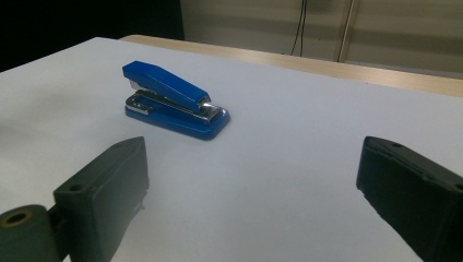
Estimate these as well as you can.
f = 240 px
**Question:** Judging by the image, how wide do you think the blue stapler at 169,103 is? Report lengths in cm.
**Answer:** about 5.8 centimeters

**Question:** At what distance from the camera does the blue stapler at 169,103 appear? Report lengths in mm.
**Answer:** about 271 millimeters

